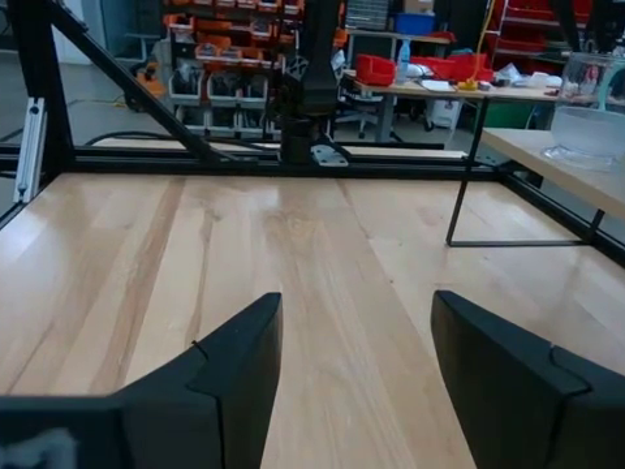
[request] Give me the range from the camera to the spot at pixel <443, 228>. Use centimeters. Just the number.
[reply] 55.9
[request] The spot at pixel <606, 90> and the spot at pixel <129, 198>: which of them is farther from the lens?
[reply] spot at pixel <129, 198>
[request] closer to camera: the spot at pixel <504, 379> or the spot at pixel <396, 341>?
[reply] spot at pixel <504, 379>
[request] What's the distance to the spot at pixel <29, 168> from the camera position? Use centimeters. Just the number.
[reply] 54.3
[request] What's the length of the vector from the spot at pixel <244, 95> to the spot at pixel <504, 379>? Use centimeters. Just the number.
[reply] 221.2
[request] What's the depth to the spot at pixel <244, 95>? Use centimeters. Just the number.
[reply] 212.6
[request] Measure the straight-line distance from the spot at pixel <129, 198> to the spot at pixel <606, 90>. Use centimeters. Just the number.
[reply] 53.9
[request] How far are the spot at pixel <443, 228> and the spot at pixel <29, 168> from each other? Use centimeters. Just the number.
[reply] 54.7
